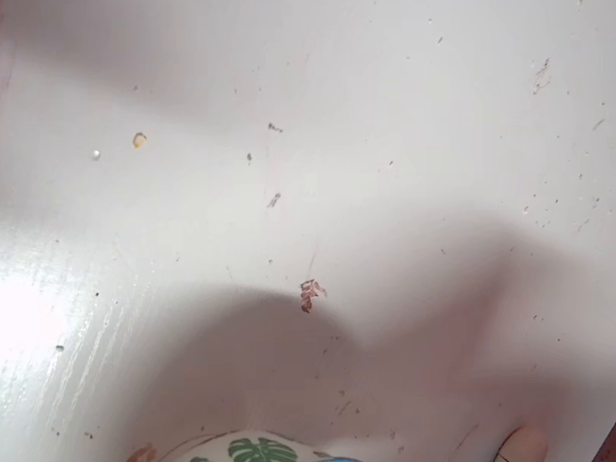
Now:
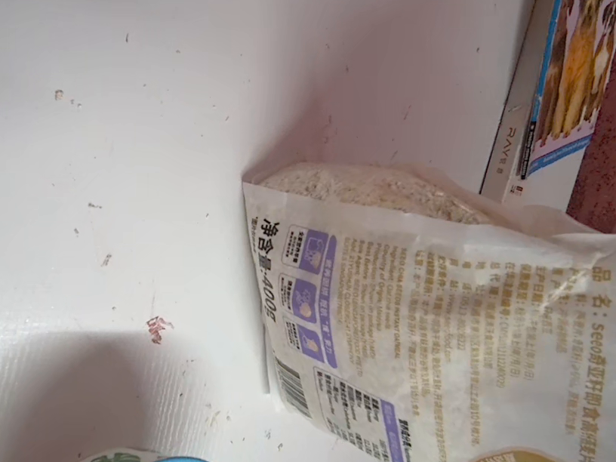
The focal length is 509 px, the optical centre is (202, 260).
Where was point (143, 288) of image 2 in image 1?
[306, 242]
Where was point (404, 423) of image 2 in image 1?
moved
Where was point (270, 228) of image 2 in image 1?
moved
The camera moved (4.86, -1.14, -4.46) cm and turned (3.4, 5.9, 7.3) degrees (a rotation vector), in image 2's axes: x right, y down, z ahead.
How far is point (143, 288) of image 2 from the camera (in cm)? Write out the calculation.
Match in image 1: (306, 242)
Lens distortion: small
Corrected for the turn = (306, 242) rotated by (-3.4, -5.9, -7.3) degrees = (251, 263)
Shift in x = 251 − 143 = 108 px
Pixels from centre = 251 − 202 = 49 px
Depth = (focal length × move right − pixels from centre × move ahead) / shift = (509 × 4.86 − 49 × (-4.46)) / 108 = (2473.74 − (-218.54)) / 108 = 2692.28 / 108 = 24.9 cm
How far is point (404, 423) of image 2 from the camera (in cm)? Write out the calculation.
Match in image 1: it moved, so can't triangulate
Depth ≈ 23.5 cm
